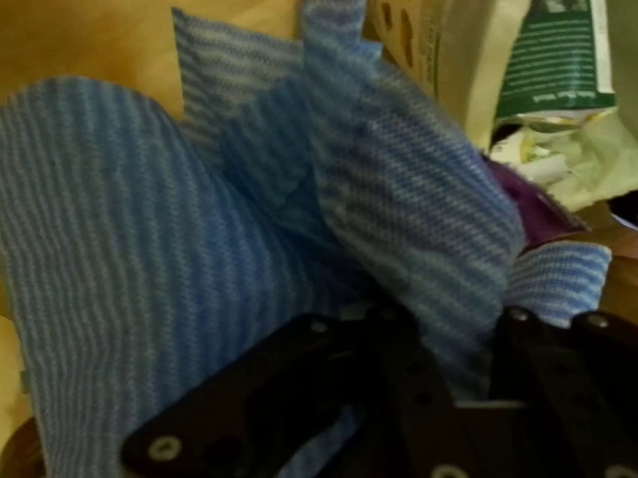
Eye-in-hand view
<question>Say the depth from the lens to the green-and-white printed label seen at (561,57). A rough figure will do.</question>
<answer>That's 26cm.</answer>
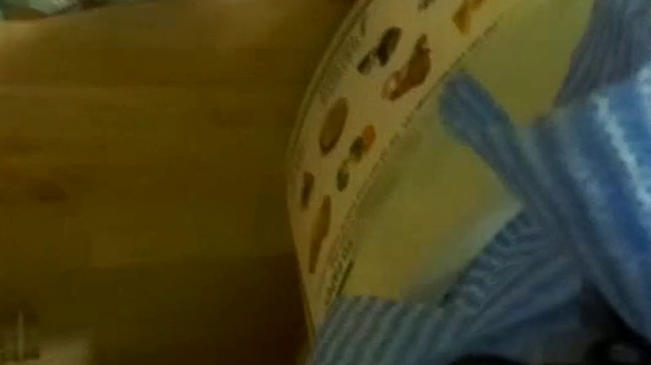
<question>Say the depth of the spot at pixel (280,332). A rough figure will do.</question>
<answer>That's 59cm.</answer>
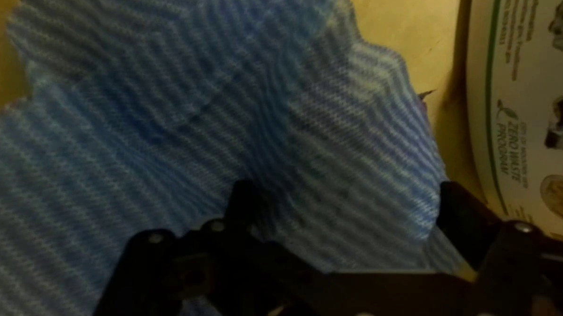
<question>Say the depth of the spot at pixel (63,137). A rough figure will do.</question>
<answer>That's 13cm.</answer>
